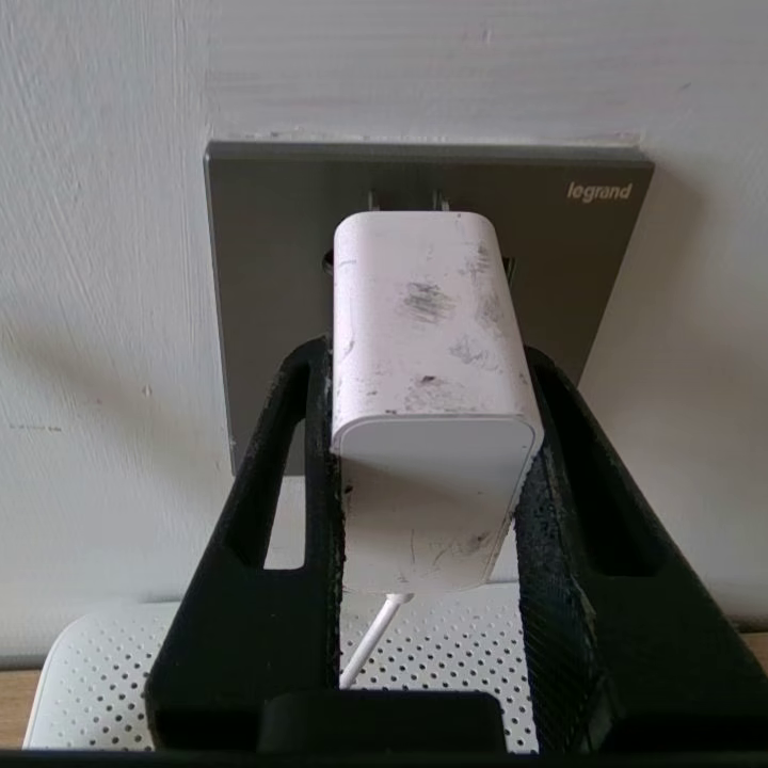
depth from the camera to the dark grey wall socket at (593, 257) Around 14.8 cm.
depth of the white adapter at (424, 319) Around 10.7 cm.
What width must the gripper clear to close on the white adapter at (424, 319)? It's about 2.9 cm across.
